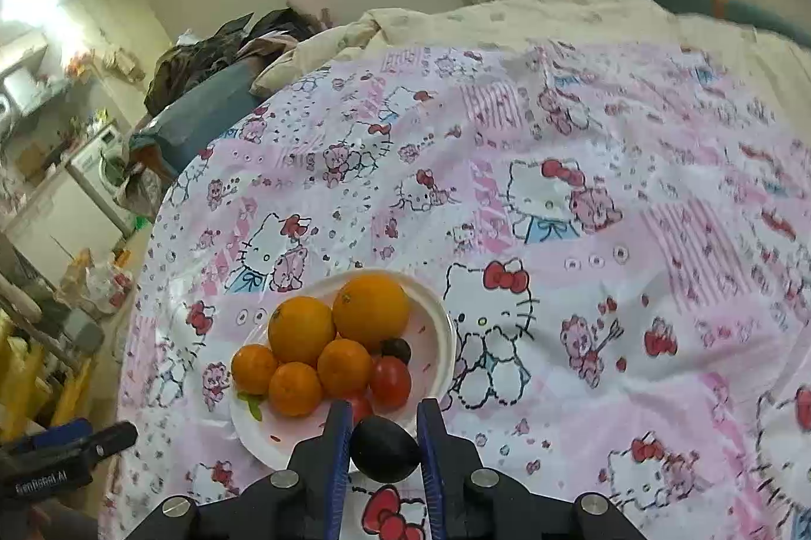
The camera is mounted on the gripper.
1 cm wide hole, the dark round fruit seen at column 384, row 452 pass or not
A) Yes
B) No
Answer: B) No
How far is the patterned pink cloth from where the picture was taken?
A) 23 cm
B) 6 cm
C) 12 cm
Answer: A) 23 cm
